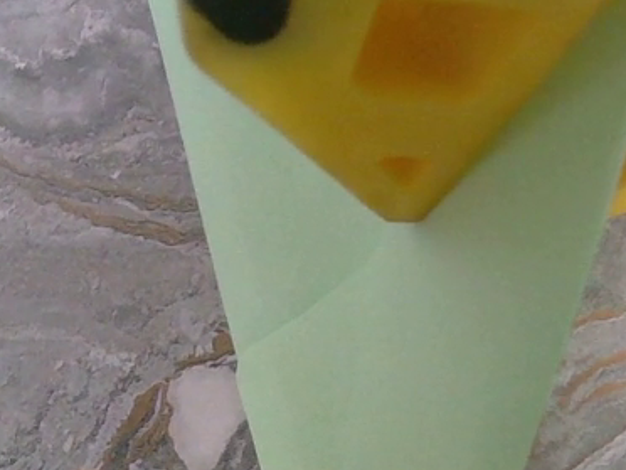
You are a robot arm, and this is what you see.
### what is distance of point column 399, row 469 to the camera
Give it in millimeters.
about 76 millimeters

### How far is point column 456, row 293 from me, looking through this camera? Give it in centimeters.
about 6.4 centimeters

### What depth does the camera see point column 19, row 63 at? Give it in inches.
about 6.2 inches

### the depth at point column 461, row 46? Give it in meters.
about 0.044 meters

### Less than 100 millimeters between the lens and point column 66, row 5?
no

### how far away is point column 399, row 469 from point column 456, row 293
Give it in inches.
about 1.0 inches

